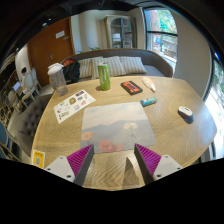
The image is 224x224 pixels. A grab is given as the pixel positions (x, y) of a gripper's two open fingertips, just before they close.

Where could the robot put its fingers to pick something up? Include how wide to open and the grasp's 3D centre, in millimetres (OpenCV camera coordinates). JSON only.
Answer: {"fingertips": [[142, 98], [152, 107]], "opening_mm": 73, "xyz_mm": [168, -42, 390]}

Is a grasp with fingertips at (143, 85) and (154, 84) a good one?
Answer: Yes

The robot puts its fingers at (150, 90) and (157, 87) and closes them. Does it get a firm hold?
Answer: No

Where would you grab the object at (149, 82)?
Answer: [[145, 86], [154, 86]]

